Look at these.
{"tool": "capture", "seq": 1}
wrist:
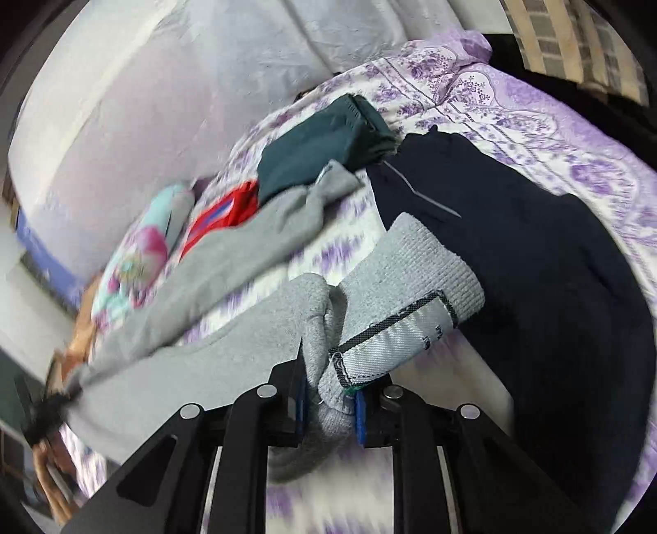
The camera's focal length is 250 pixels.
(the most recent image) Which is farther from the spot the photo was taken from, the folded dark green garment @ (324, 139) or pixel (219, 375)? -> folded dark green garment @ (324, 139)
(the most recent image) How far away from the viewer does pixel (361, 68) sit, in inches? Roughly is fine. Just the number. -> 18
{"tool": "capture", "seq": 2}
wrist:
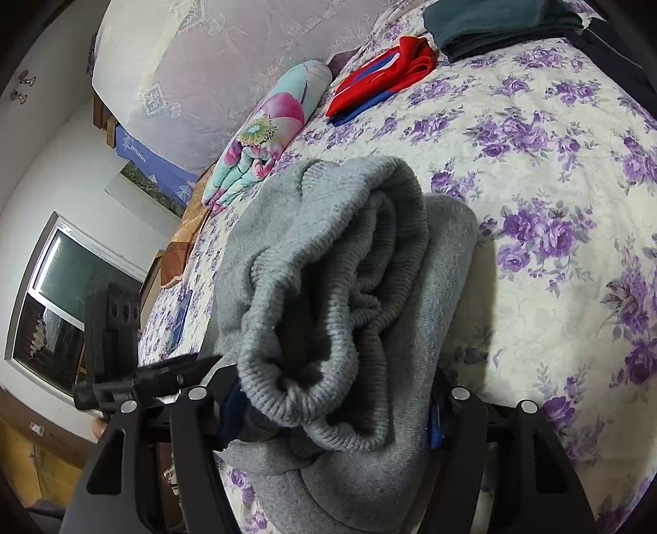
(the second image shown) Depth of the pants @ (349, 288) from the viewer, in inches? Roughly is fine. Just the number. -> 3
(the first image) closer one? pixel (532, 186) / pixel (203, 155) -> pixel (532, 186)
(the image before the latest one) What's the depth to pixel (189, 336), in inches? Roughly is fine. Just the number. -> 13
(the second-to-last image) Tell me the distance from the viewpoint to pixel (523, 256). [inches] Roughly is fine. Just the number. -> 6
